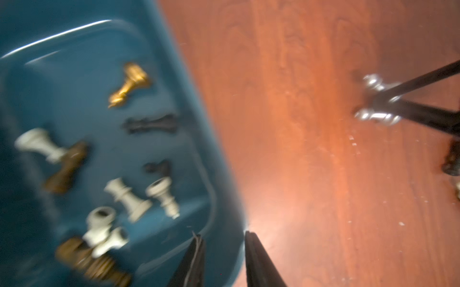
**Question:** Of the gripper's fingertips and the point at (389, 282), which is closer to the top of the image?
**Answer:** The gripper's fingertips are nearer the top of the image than the point at (389, 282).

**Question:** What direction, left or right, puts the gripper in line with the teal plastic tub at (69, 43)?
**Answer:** Pretty sure it's left.

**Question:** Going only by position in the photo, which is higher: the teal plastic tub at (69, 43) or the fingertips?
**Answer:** The teal plastic tub at (69, 43) is higher in the photo.

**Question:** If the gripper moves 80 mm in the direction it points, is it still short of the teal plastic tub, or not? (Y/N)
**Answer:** Y

